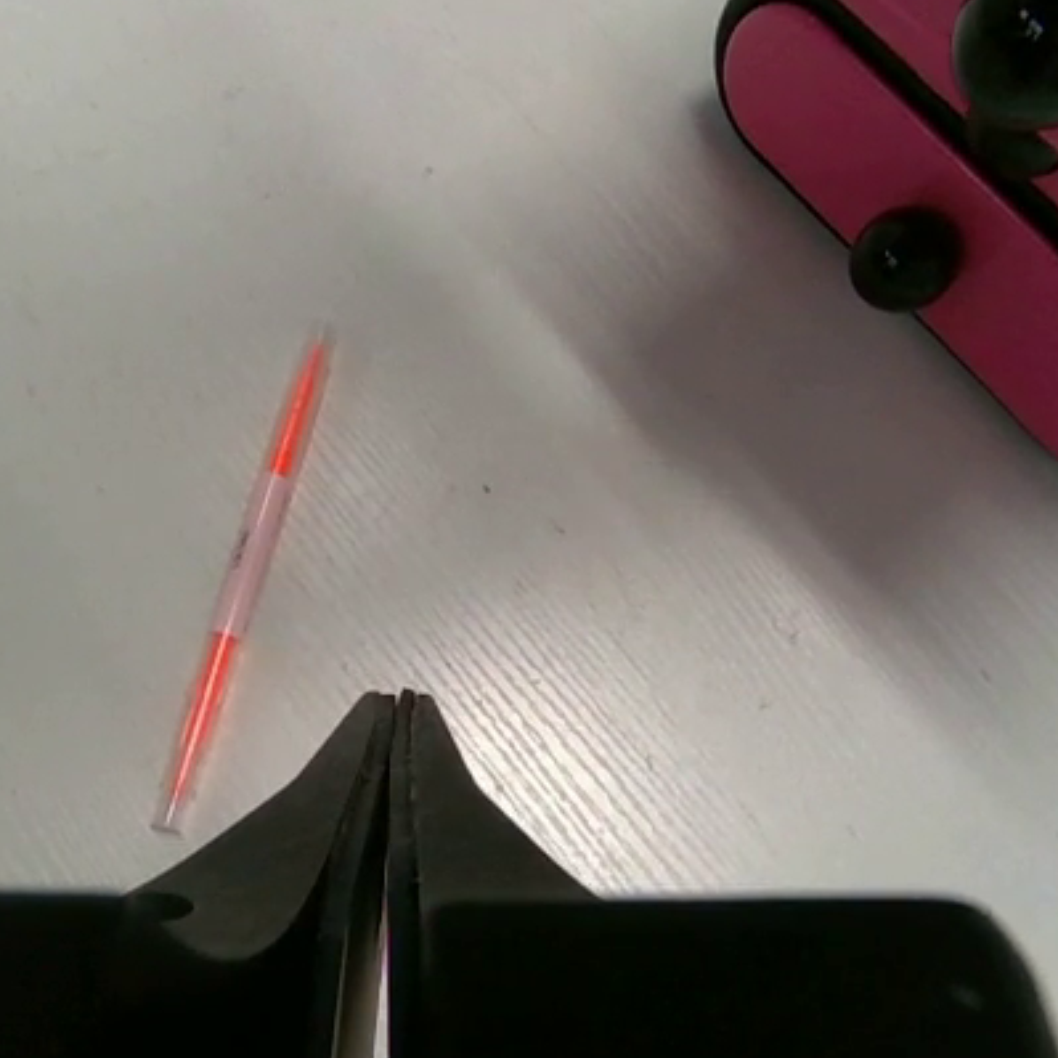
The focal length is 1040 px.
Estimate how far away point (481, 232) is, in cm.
33.3
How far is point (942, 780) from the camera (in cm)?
29.2
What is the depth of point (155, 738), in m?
0.276
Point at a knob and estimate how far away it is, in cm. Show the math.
Position in the image: (908, 255)
Edge pixels: (849, 259), (961, 259)
Span in pixels = 961 - 849 = 112 px
True span ~ 3.0 cm
Depth = focal length * true span / span in pixels = 1040 * 3.0 / 112 = 27.9 cm
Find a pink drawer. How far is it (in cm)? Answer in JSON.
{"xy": [1038, 335], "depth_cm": 29.2}
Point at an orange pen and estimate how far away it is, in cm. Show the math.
Position in the image: (266, 515)
Edge pixels: (166, 828), (321, 338)
Span in pixels = sqrt((321 - 166)**2 + (828 - 338)**2) = 514 px
True span ~ 14.9 cm
Depth = focal length * true span / span in pixels = 1040 * 14.9 / 514 = 30.1 cm
